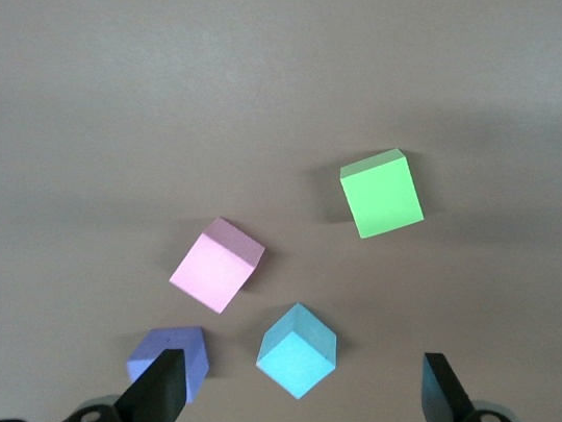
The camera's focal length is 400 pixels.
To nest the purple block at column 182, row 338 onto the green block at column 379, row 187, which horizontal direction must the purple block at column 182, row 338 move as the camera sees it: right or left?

right

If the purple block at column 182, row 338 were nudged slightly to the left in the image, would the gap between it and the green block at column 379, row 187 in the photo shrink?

no

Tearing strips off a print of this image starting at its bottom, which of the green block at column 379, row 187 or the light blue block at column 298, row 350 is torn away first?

the light blue block

